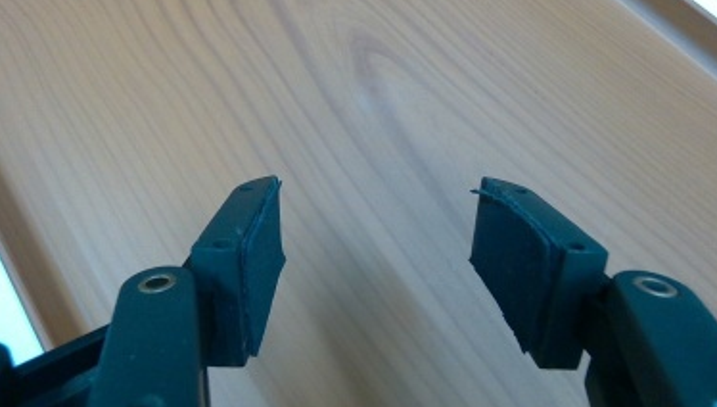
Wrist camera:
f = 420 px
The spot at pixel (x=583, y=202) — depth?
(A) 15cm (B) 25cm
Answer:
(A)
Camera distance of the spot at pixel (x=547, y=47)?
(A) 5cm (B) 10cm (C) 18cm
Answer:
(C)
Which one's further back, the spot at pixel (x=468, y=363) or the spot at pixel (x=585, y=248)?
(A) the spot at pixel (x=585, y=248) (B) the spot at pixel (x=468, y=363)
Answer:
(B)
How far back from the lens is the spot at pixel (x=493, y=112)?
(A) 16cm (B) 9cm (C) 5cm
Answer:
(A)
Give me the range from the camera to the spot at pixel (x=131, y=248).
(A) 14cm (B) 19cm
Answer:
(A)
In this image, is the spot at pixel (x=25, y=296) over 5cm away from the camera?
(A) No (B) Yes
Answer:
(B)
